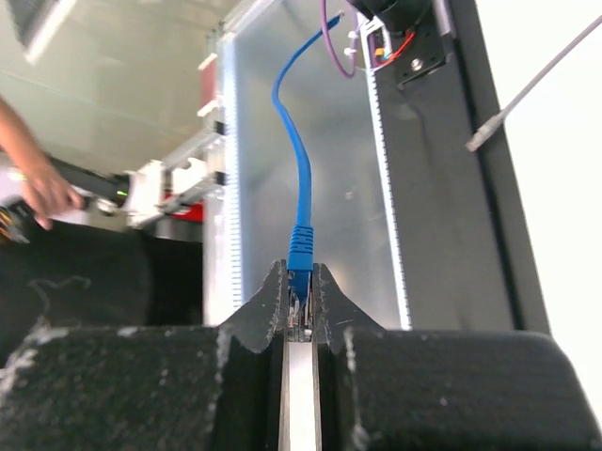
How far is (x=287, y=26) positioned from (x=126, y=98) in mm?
902

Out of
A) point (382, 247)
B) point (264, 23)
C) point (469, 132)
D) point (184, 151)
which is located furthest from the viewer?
point (184, 151)

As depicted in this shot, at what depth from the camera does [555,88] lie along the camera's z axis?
394mm

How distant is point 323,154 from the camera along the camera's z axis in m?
0.613

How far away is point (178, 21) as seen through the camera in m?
1.168

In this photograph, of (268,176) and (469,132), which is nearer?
(469,132)

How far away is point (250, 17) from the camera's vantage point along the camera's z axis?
0.853 meters

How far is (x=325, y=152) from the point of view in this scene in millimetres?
610

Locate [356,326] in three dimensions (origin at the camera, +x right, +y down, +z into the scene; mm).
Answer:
(14, 26, 98)

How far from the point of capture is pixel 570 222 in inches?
14.27

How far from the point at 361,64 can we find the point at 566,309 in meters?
0.447

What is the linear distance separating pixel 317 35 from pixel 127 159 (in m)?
1.274

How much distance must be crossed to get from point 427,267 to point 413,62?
0.284 meters

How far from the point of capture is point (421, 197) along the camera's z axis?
1.553ft

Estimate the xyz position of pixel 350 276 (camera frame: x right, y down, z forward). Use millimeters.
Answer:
(65, 70, 531)

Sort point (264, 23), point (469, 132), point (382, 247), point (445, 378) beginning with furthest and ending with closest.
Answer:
point (264, 23), point (382, 247), point (469, 132), point (445, 378)

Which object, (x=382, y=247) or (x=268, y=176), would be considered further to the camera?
(x=268, y=176)

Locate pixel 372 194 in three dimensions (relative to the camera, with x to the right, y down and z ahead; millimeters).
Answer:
(97, -48, 527)

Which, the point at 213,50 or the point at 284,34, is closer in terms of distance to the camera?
the point at 284,34

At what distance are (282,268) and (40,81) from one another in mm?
1482

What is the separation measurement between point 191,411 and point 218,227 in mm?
787

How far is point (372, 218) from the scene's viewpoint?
0.521 metres

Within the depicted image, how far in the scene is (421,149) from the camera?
486 mm
